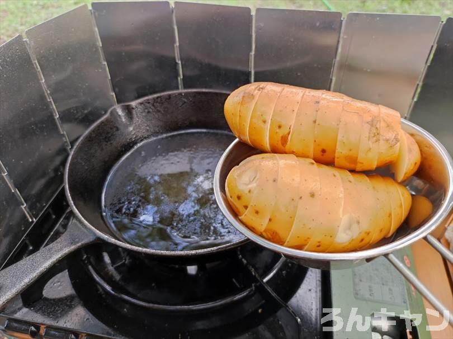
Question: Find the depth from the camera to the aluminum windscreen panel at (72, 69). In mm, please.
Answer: 531 mm

